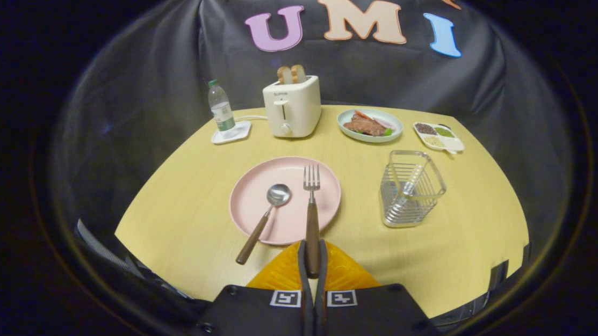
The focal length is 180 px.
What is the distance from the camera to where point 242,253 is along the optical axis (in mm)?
200

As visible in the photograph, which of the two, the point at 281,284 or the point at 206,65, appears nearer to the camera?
the point at 281,284

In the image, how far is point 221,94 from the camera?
1.570 feet

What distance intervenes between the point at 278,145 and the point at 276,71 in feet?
1.624

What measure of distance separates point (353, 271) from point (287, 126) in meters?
0.434

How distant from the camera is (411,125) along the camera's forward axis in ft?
1.676

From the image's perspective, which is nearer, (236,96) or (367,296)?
(367,296)

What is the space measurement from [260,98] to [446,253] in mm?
979

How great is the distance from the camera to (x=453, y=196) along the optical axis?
10.43 inches

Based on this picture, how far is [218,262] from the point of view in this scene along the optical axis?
0.241 meters

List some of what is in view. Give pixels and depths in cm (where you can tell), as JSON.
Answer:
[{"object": "wooden-handled fork", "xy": [311, 210]}, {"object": "wire cutlery holder", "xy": [411, 188]}, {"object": "pink plate", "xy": [252, 199], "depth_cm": 34.3}, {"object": "matching spoon", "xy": [266, 218], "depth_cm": 27.7}]

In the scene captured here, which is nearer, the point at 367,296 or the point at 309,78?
the point at 367,296

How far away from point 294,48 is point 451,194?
32.79 inches

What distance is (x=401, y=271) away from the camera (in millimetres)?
184

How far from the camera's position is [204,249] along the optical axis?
0.857ft

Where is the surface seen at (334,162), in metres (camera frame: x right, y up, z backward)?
(0.084, 0.014, -0.406)

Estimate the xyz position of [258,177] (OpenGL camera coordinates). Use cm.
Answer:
(-9.0, -2.5, -38.5)

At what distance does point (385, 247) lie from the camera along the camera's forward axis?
226mm
